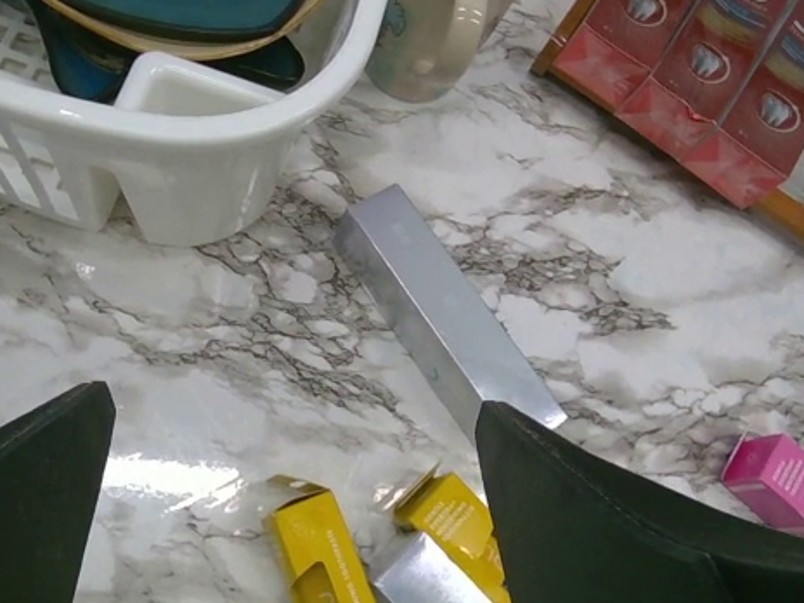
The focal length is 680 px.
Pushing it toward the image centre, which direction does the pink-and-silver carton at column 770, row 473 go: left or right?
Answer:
left
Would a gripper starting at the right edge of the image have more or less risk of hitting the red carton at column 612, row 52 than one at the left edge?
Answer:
more
